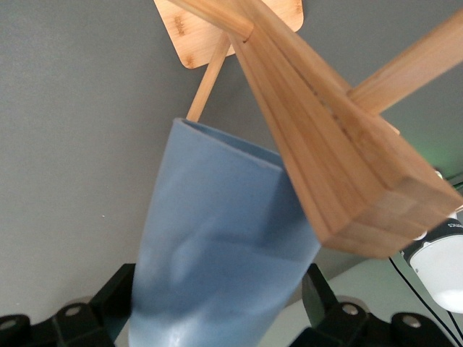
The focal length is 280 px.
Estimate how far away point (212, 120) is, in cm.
42.5
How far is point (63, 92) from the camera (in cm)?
36.6
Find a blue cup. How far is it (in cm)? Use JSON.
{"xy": [228, 247], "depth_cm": 9.8}
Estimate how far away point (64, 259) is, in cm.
61.3
